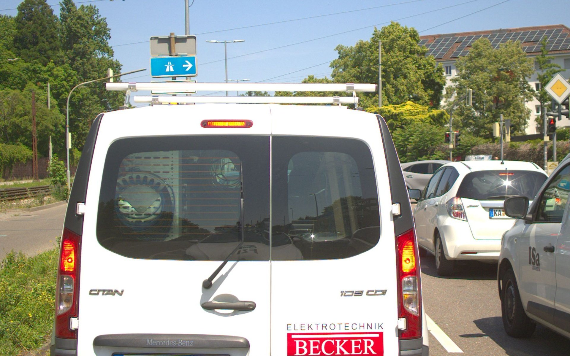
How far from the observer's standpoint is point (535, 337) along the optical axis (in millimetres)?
8521

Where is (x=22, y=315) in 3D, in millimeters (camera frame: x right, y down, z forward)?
(-2050, 1099, 7995)

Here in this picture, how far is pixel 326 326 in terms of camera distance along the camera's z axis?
4.42 meters

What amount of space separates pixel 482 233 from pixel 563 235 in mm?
5312

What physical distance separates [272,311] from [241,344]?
7.6 inches

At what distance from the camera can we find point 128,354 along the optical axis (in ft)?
14.5

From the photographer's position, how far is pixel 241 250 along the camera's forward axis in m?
4.38

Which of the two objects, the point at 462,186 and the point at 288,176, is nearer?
the point at 288,176

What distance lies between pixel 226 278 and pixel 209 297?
0.11 metres

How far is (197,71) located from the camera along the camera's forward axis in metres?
26.2

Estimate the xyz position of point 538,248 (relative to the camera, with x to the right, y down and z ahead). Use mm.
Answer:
(2021, 580, 8034)

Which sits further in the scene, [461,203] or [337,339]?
[461,203]

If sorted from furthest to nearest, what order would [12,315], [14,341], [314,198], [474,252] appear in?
[474,252], [12,315], [14,341], [314,198]

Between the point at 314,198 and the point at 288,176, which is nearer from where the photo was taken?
the point at 288,176

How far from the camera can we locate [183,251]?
14.7ft

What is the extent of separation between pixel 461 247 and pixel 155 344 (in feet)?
29.1

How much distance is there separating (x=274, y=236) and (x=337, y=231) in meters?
0.46

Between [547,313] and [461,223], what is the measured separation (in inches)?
202

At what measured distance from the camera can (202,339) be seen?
14.5ft

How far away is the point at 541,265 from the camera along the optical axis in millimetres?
7934

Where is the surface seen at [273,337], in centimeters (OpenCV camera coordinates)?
(-4, 70, 435)

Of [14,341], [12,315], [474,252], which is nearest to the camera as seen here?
[14,341]

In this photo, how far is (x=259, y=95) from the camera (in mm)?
4624
